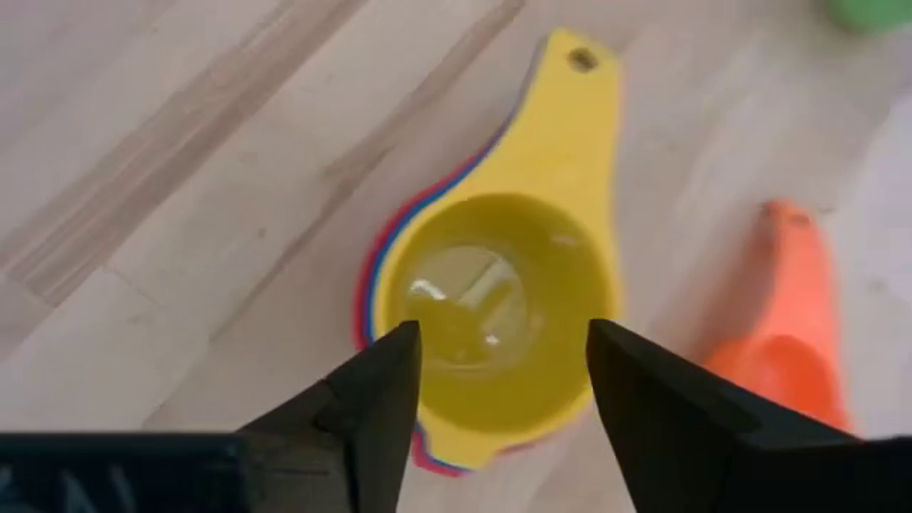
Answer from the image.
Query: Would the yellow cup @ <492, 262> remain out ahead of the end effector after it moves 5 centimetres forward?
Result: yes
